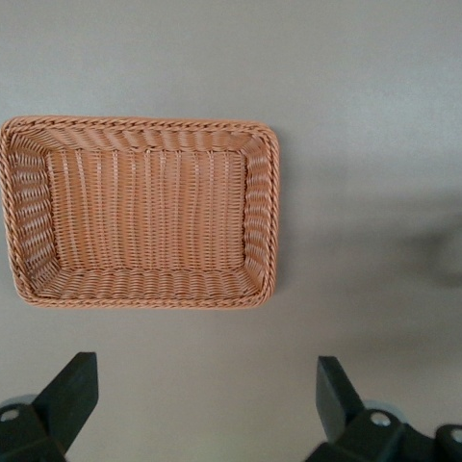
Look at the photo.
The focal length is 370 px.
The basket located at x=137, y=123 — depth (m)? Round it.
Roughly 0.45 m
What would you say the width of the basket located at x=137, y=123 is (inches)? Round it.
Roughly 10 in
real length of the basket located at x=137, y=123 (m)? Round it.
Roughly 0.35 m
